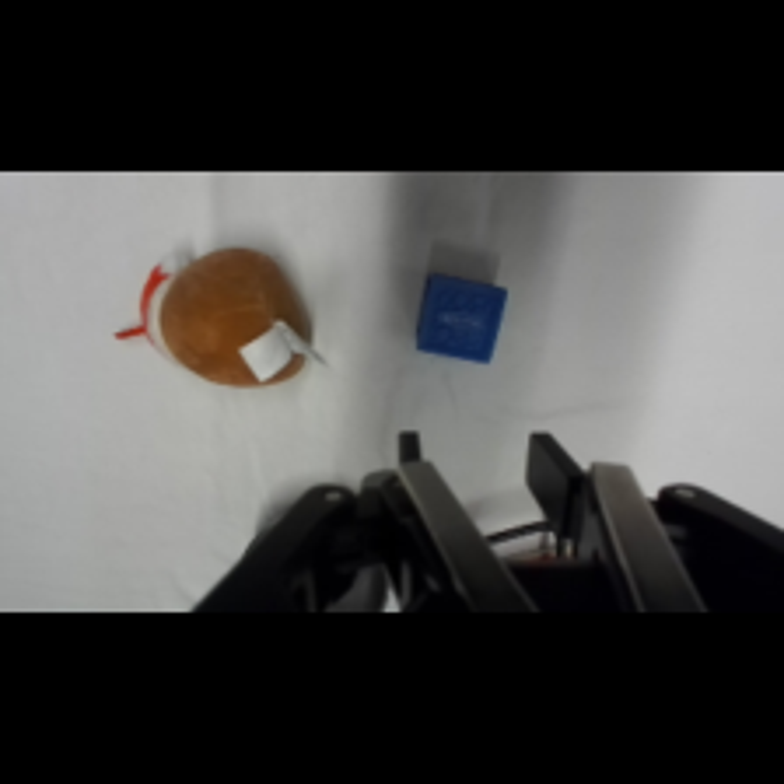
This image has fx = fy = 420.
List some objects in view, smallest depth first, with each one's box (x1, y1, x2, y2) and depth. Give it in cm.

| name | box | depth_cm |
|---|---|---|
| brown plush toy | [119, 248, 312, 388] | 28.1 |
| blue cube | [416, 273, 508, 364] | 30.4 |

